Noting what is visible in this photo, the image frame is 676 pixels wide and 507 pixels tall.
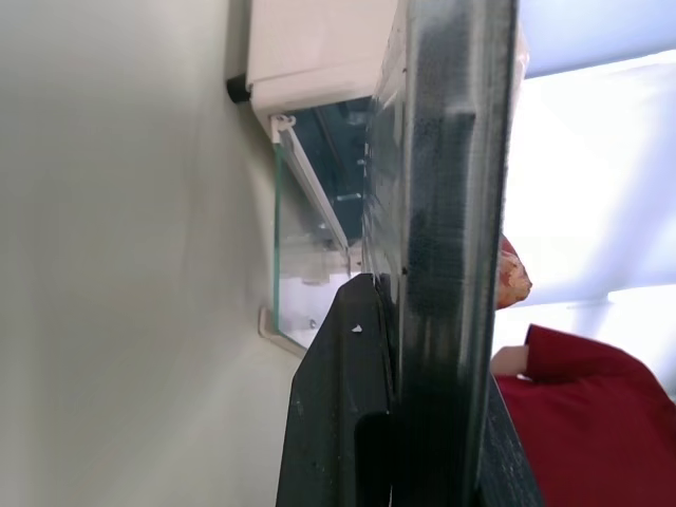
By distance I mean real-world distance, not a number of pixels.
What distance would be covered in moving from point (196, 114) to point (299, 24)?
0.306 ft

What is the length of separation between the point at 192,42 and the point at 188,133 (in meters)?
0.064

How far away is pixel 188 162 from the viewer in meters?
0.229

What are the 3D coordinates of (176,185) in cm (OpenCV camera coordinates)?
(-8.2, -3.6, 21.3)

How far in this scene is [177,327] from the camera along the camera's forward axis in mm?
197

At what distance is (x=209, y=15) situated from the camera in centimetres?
28.0

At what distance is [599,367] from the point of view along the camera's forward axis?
0.947m

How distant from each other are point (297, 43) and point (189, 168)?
11.3 cm

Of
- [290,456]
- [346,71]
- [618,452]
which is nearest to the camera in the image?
[290,456]

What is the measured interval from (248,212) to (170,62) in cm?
11.0

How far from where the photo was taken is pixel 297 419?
6.1 cm

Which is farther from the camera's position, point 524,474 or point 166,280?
point 166,280

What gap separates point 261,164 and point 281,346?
0.482 ft

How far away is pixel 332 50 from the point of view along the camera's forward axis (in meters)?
0.262

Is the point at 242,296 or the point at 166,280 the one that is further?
the point at 242,296

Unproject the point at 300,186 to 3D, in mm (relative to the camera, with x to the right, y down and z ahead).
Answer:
(-33, -62, 373)

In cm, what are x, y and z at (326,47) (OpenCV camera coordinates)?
(-0.7, -13.3, 26.4)

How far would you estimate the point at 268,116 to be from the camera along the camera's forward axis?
0.985ft

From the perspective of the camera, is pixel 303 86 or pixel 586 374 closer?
pixel 303 86

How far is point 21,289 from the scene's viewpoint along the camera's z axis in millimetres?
122

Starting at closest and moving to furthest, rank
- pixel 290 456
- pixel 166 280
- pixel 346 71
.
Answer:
pixel 290 456
pixel 166 280
pixel 346 71

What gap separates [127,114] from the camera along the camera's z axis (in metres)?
0.181

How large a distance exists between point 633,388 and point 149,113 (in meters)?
1.083
